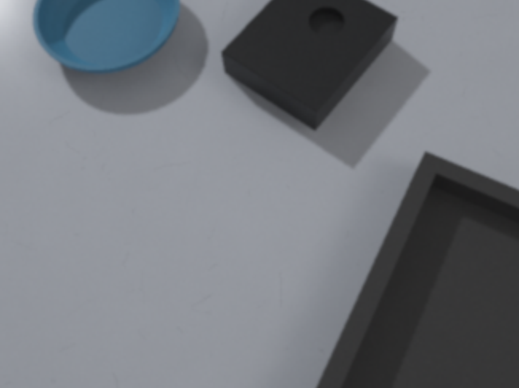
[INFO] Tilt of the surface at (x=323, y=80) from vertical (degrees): 90
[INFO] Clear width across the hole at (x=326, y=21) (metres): 0.016
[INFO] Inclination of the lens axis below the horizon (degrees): 67
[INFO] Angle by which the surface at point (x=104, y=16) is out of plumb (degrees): 90
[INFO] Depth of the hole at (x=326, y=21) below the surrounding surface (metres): 0.004
